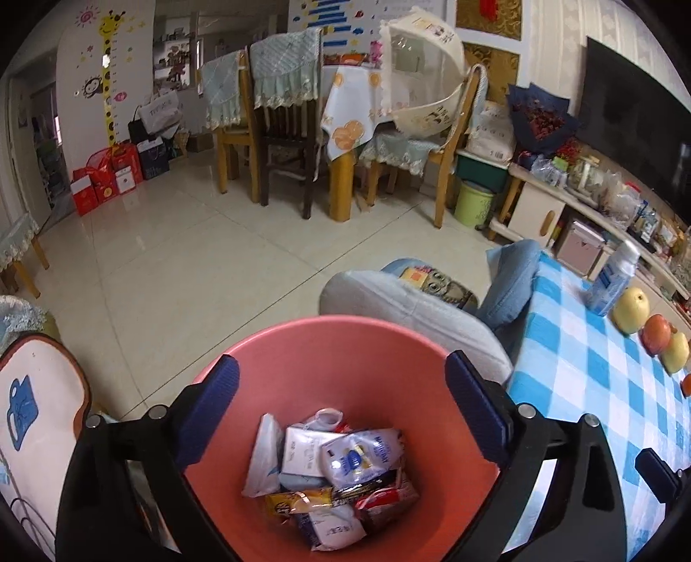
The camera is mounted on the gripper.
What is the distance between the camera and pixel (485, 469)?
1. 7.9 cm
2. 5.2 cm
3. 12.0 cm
3
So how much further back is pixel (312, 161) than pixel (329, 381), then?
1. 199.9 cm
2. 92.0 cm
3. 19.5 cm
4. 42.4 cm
2
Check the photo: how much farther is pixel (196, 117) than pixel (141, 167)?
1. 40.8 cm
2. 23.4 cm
1
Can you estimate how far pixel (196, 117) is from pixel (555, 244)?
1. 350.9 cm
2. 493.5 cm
1
